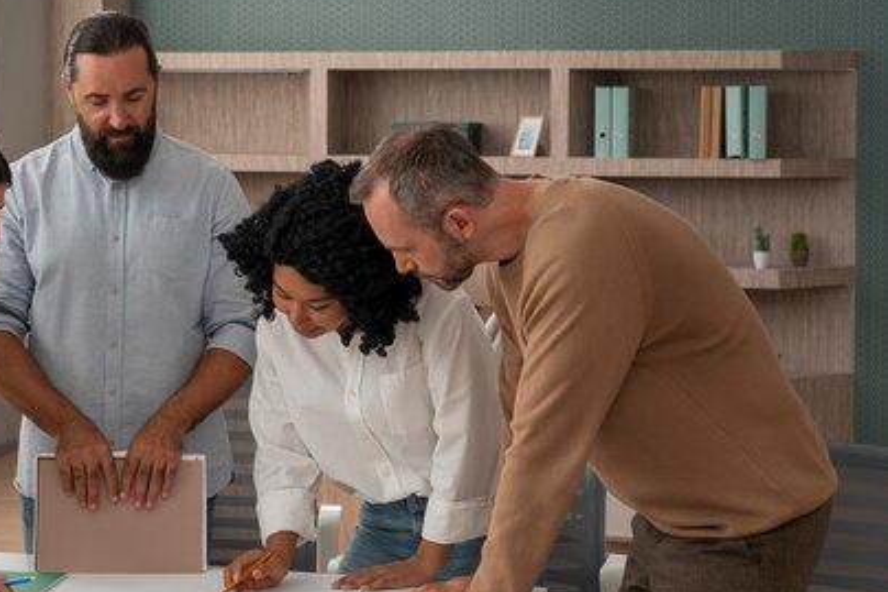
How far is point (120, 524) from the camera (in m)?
3.480
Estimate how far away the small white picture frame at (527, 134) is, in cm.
837.1
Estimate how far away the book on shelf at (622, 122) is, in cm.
818.0
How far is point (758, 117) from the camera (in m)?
7.957
